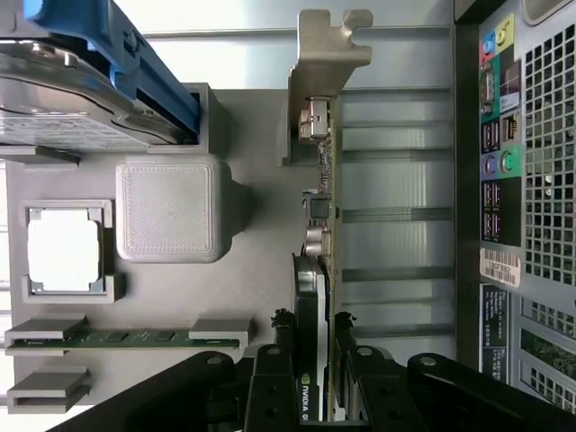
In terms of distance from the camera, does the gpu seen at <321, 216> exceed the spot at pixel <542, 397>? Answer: No
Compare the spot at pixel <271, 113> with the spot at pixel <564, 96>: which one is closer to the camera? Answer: The spot at pixel <564, 96>
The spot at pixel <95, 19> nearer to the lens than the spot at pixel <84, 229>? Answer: Yes
